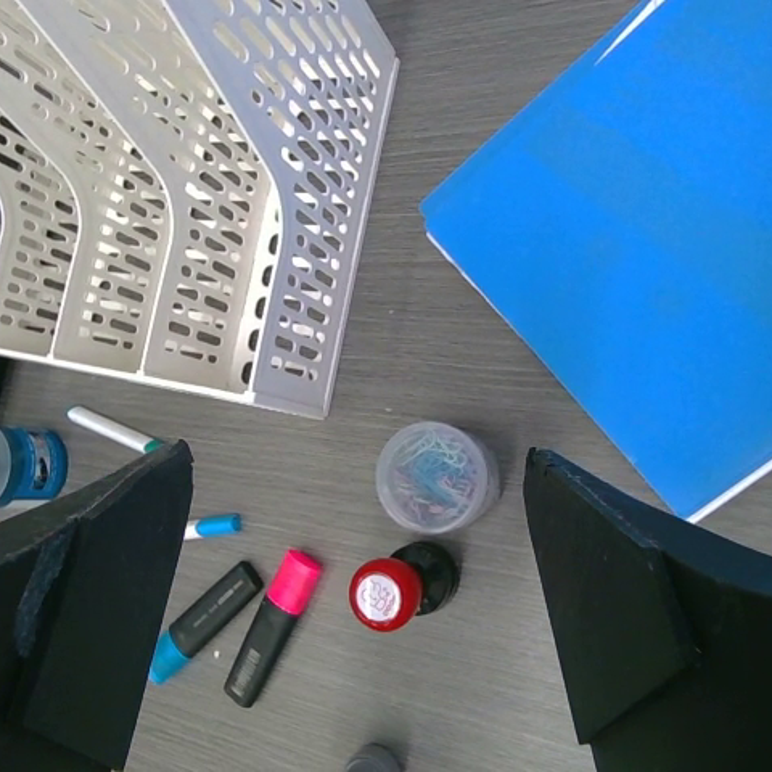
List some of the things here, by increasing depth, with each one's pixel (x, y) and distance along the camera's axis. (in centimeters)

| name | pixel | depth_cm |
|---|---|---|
| clear plastic container | [431, 478] | 34.1 |
| red and black bottle | [420, 578] | 34.8 |
| pink highlighter | [290, 592] | 39.4 |
| black cylindrical object | [229, 595] | 41.6 |
| white marker with green cap | [84, 417] | 49.7 |

